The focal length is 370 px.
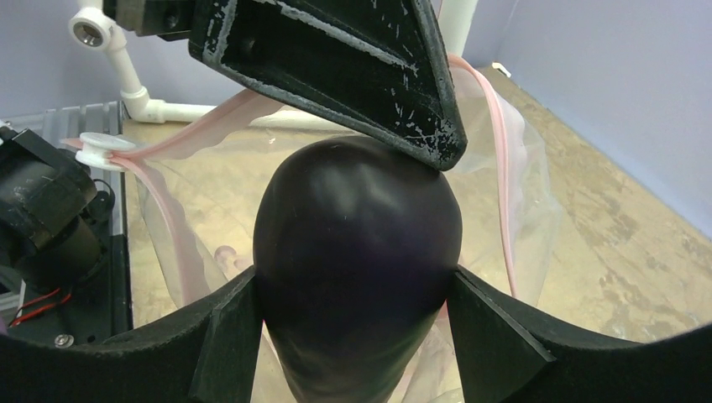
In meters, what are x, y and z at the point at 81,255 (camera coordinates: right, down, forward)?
(-0.263, 0.046, 0.337)

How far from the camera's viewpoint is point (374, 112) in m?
0.11

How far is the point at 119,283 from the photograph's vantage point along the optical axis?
0.36 m

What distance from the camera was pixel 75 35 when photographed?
15.92 inches

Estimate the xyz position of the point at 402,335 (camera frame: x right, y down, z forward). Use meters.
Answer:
(0.013, 0.042, 0.118)

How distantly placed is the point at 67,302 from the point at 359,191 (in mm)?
375

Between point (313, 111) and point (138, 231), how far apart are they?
1.279 feet

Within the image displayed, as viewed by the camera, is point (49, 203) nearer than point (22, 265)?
Yes

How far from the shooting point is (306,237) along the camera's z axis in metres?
0.11

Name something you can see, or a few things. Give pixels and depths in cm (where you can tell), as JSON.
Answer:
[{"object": "white zipper slider", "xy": [101, 148]}, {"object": "dark purple toy eggplant", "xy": [357, 244], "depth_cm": 10.5}]

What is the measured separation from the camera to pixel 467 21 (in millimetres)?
257

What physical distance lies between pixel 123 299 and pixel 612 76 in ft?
2.45

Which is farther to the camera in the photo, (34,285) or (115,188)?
(115,188)

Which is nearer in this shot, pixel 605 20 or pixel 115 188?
pixel 115 188

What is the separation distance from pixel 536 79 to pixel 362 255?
2.477 feet

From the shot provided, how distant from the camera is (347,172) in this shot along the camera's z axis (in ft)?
0.35

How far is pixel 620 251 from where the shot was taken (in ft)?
1.53

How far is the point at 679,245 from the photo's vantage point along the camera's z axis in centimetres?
48.4
